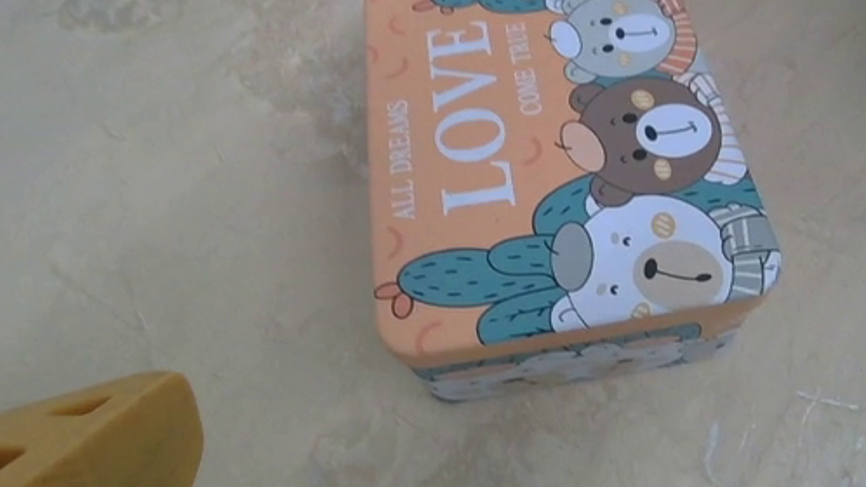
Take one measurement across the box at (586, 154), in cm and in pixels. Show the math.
Real span ≈ 12.7 cm
Edges: (371, 191), (733, 130)
Span in the image = sqrt((733 - 371)^2 + (191 - 130)^2) = 367 px
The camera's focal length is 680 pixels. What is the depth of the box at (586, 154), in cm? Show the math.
Distance = focal length * real span / span in the image = 680 * 12.7 / 367 = 23.5 cm
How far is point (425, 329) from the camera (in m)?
0.207
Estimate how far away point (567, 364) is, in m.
0.242
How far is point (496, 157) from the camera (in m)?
0.240
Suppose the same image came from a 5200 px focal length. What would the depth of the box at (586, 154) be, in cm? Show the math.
Distance = focal length * real span / span in the image = 5200 * 12.7 / 367 = 179.9 cm
